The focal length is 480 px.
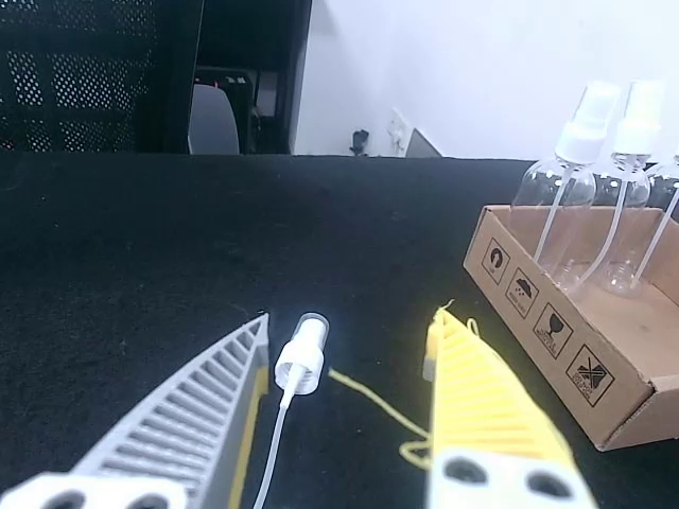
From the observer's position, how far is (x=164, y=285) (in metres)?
0.305

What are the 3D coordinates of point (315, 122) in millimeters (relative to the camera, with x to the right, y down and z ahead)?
(-50, -530, 2024)

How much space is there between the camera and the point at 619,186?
1.042 feet

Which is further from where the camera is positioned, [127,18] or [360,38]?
[360,38]

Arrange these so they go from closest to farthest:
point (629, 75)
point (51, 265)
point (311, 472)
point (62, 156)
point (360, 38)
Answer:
point (311, 472), point (51, 265), point (62, 156), point (629, 75), point (360, 38)

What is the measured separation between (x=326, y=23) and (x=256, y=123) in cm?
52.3

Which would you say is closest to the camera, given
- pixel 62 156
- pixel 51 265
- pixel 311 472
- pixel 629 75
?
pixel 311 472

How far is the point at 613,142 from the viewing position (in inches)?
11.96

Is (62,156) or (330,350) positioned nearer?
(330,350)

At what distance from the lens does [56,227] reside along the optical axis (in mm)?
336

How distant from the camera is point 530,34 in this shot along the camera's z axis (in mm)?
1043

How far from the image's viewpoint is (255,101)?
2055mm

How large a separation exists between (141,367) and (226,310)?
6.0cm

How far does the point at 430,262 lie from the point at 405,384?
12.1cm

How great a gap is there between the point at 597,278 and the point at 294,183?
0.844 feet

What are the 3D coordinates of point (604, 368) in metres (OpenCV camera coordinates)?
(0.135, 0.058, 0.237)

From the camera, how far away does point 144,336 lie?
270mm

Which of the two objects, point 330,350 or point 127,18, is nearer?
point 330,350

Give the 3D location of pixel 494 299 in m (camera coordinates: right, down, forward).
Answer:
(0.114, 0.035, 0.330)

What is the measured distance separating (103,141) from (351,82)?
1495 mm

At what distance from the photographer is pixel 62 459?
0.689 feet

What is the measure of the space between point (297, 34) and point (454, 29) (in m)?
0.696

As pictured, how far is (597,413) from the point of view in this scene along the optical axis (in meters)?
0.241
